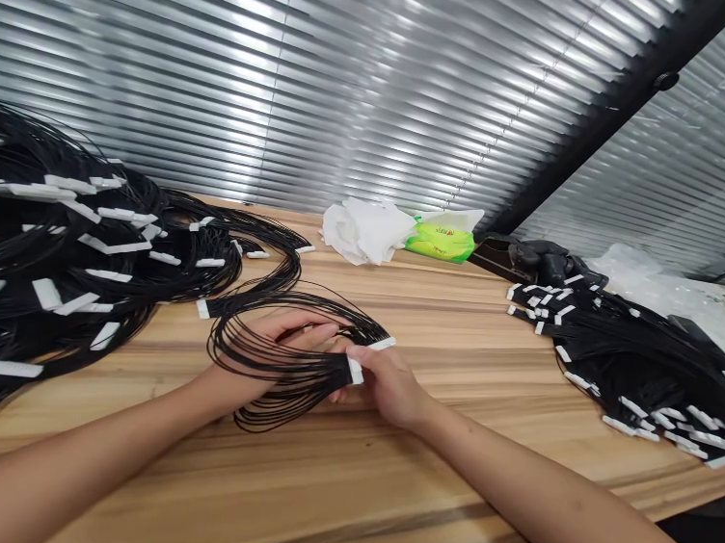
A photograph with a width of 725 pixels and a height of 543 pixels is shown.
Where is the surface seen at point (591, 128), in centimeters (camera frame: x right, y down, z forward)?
(41.2, -34.2, 51.3)

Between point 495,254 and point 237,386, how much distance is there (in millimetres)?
533

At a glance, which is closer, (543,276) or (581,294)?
(581,294)

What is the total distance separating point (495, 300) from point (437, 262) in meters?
0.139

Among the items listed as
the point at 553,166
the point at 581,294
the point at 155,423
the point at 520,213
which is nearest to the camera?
the point at 155,423

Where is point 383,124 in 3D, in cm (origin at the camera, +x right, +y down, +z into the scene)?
(40.2, -368.5, 560.4)

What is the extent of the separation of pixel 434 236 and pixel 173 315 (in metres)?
0.437

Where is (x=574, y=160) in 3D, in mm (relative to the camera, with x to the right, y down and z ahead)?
(405, -283, 549)

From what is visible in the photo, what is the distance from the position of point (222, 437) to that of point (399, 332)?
0.734 ft

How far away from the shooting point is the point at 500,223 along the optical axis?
0.707 meters

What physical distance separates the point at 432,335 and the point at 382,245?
0.197 meters

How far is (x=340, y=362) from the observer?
24.0 cm

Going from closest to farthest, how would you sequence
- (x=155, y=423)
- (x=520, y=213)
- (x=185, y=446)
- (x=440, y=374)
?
(x=155, y=423)
(x=185, y=446)
(x=440, y=374)
(x=520, y=213)

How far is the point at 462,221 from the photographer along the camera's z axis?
0.557m

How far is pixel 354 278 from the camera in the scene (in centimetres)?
45.4

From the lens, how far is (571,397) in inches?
15.08

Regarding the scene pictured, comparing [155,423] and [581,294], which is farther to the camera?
[581,294]

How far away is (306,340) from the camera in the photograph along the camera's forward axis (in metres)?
0.250

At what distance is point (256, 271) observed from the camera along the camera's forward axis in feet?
1.323

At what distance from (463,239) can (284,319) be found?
43.1 centimetres

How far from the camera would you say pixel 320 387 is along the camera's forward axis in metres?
0.224

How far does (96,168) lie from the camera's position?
0.258m

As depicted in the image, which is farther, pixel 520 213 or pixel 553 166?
pixel 520 213
